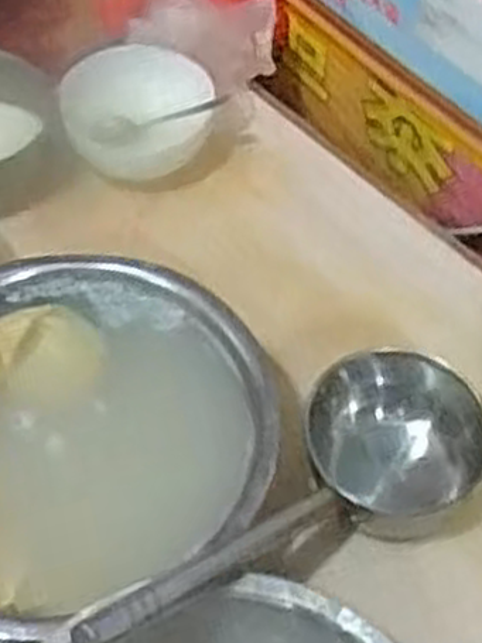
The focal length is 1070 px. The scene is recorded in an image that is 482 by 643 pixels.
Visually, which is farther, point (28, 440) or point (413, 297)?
point (413, 297)

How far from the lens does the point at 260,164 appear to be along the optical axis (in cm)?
112.9

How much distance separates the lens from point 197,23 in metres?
1.112

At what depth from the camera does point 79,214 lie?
41.15 inches

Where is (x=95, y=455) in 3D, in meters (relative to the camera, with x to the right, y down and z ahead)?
(-0.112, 0.103, 0.848)

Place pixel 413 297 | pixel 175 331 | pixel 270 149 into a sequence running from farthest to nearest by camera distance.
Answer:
pixel 270 149
pixel 413 297
pixel 175 331

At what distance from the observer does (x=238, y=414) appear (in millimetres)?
850

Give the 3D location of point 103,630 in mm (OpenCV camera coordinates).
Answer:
(-81, 184, 664)

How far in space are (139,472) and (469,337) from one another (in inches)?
12.91

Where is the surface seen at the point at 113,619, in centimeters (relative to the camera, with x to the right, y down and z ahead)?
(-7.6, 17.9, 67.0)

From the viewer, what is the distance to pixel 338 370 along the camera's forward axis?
2.929 feet

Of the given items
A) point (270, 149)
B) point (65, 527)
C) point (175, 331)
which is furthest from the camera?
point (270, 149)

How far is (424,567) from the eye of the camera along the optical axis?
86.2cm

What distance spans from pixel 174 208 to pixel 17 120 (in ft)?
0.668

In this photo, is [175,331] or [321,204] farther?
[321,204]

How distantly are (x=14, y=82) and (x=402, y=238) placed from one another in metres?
0.430

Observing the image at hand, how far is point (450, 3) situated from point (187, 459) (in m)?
0.480

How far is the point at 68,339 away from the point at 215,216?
0.817 feet

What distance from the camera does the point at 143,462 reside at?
2.763ft

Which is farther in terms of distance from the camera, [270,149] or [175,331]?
[270,149]

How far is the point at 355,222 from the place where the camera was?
107.1 centimetres

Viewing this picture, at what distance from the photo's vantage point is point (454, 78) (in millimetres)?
1055

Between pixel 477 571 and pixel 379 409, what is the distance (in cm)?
15.1
